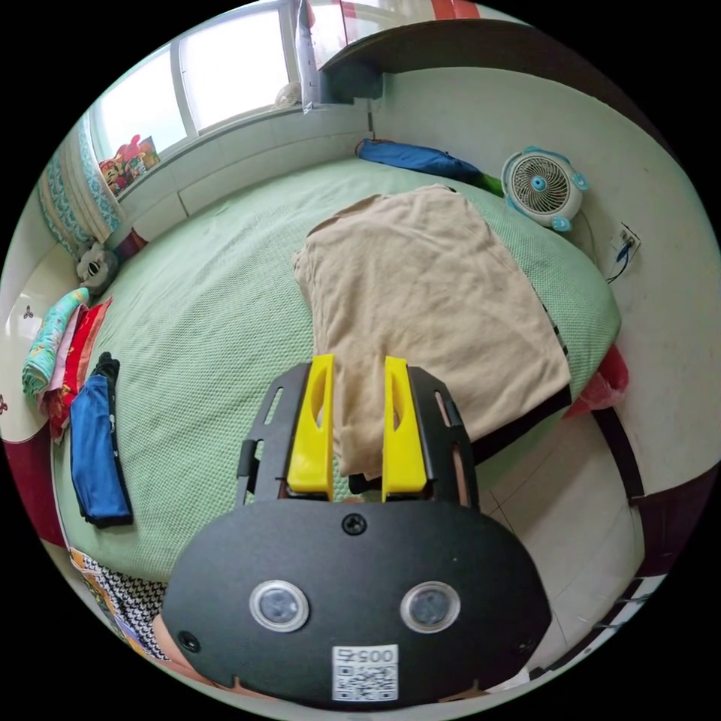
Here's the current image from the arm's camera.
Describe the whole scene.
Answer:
A bed with a textured pale green cover stands in a bedroom beside a window, with a beige piece of fabric laid out on it. Folded blue, red and teal fabrics and a grey plush toy are along the left side, and a small white and blue fan is near the wall on the right. A black gripper with two yellow fingers is in the foreground.
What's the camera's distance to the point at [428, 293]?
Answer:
Around 21.9 cm.
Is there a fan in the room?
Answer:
Yes, by the right wall.
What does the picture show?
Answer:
A fisheye view from a black gripper with yellow fingers shows a beige garment or cloth spread out on a green-covered bed.
